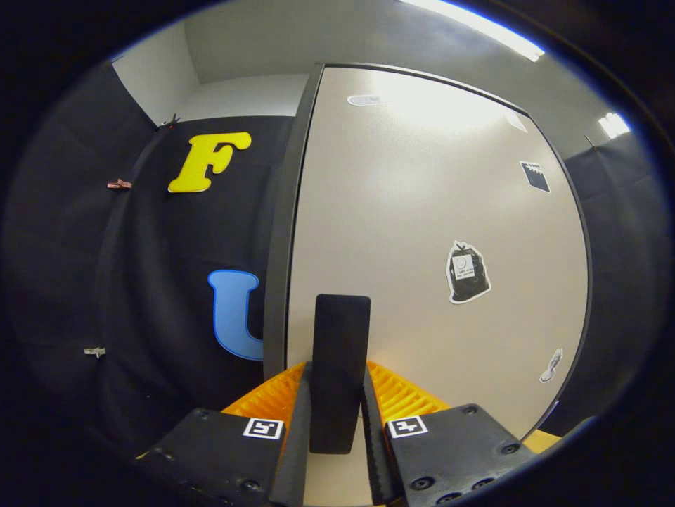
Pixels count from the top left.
* **the spot at (472,239) depth (from camera):** 15.5 centimeters.
* **farther item, the spot at (510,346) vs the spot at (146,269):** The spot at (146,269).
* **estimated depth of the spot at (331,286):** 14.9 centimeters.
* **the spot at (436,334) distance to camera:** 14.1 centimeters.
